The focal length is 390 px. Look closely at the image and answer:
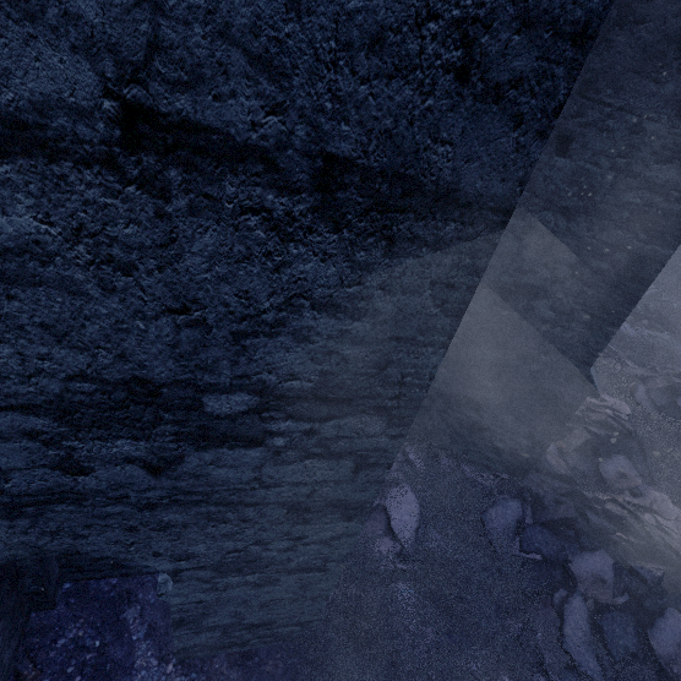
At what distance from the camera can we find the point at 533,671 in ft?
11.7

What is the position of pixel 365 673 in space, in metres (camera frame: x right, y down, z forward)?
(0.22, 2.94, 3.35)

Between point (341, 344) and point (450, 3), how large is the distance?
3.55 ft

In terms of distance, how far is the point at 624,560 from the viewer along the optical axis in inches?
175

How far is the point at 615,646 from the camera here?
3.84m

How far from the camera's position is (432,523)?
4.62 meters

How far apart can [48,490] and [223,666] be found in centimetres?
274

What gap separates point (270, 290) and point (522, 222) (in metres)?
3.67

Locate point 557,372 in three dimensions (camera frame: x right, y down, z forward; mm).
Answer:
(2595, 393, 4594)

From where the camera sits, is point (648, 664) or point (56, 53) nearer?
point (56, 53)

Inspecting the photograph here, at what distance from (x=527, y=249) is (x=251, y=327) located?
12.3ft

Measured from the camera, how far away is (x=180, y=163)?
43.8 inches

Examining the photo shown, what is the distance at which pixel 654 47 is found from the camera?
3196 millimetres

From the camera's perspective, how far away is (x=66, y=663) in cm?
318

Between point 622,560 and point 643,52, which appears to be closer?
point 643,52

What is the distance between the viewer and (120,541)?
2119mm

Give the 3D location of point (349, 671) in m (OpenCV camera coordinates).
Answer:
(0.08, 2.86, 3.27)

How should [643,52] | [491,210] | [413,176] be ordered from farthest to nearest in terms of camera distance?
[643,52]
[491,210]
[413,176]

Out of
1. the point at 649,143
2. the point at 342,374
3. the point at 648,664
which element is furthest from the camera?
the point at 648,664

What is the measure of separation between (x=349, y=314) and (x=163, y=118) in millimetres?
830

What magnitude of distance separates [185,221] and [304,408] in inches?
36.7

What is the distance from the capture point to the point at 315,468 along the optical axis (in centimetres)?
207

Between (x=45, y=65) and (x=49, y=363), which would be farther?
(x=49, y=363)
